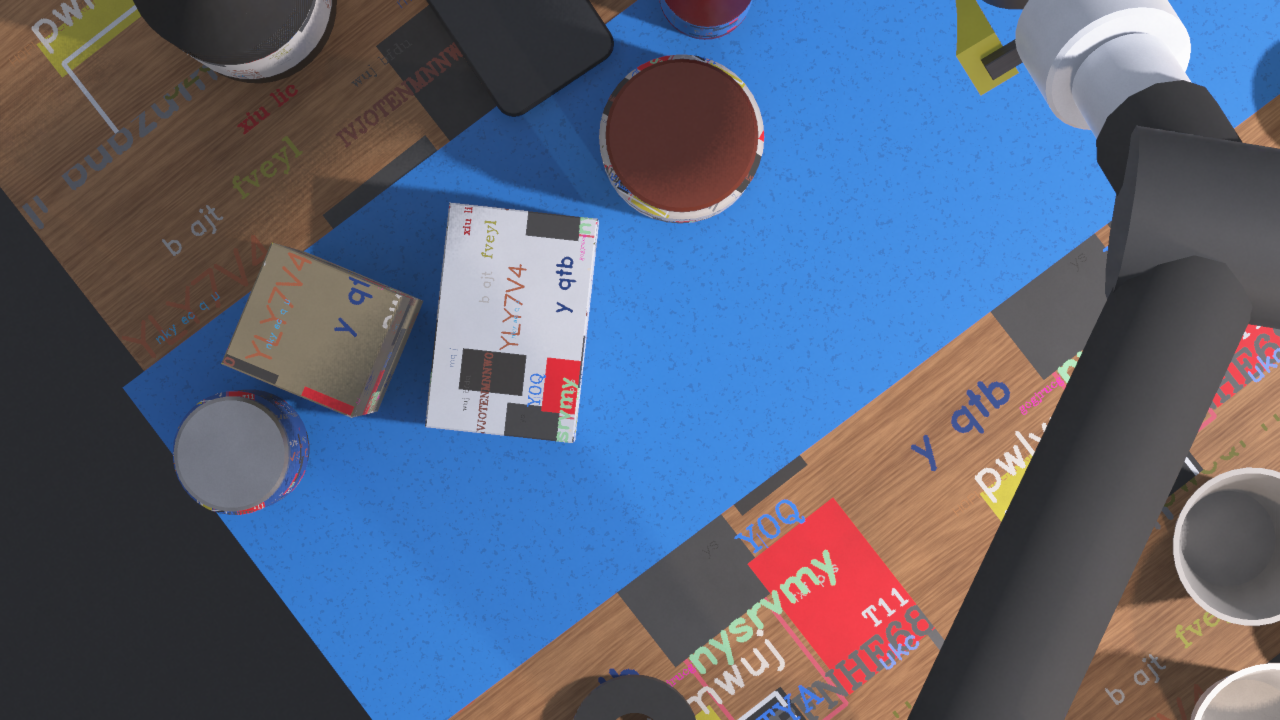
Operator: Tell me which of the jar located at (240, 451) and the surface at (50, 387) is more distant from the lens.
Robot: That's the surface at (50, 387).
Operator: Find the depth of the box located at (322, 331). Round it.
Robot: It's about 213 cm away.
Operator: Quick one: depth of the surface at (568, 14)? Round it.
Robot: Around 233 cm.
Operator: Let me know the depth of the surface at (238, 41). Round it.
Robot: The camera is 210 cm from the surface at (238, 41).
